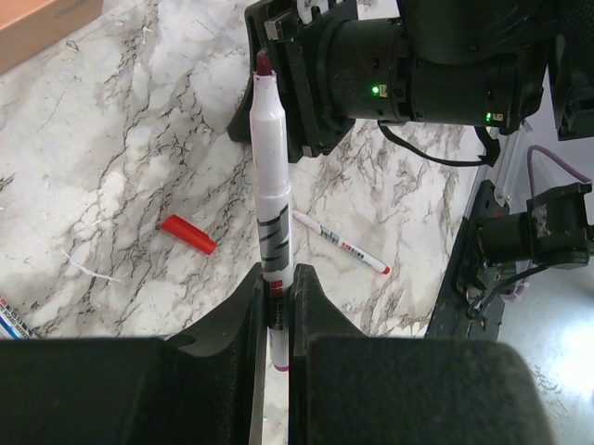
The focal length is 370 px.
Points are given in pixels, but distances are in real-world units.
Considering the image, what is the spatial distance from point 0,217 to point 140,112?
11.3 cm

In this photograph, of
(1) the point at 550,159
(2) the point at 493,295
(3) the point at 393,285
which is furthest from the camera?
(1) the point at 550,159

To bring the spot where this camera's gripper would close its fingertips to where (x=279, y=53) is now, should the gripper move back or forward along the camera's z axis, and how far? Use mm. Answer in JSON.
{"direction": "forward", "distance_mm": 58}

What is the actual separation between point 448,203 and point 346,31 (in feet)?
1.090

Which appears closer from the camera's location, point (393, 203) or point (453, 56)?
point (453, 56)

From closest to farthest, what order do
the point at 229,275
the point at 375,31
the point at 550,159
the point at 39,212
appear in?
the point at 375,31, the point at 39,212, the point at 229,275, the point at 550,159

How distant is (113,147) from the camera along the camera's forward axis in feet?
0.827

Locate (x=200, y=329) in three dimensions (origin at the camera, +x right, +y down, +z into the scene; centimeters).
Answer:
(-2.3, 2.3, 8.2)

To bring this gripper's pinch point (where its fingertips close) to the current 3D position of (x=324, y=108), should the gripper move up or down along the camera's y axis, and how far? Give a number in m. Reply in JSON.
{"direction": "up", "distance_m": 0.093}

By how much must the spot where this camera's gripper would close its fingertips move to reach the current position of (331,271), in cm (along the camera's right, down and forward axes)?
(3.7, 2.3, 19.4)

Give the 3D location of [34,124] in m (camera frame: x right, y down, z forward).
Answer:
(-0.168, -0.065, 0.227)

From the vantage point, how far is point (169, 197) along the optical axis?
0.880 feet

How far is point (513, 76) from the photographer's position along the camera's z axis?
6.47 inches

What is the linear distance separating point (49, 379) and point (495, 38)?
0.176 m

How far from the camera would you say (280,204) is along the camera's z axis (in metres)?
0.096

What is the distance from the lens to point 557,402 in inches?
21.56

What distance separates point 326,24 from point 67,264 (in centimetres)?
21.3

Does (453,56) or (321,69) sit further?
(321,69)

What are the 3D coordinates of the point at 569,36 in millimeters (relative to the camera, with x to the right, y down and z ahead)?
(107, -76, 144)

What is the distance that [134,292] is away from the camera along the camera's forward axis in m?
0.243

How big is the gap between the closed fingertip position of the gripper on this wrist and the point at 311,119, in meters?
0.115

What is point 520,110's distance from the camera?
0.577 ft

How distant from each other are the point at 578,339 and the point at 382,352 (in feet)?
2.587

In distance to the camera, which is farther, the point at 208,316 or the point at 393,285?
the point at 393,285

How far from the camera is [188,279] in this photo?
0.870 ft

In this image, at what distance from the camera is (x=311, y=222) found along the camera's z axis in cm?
33.1
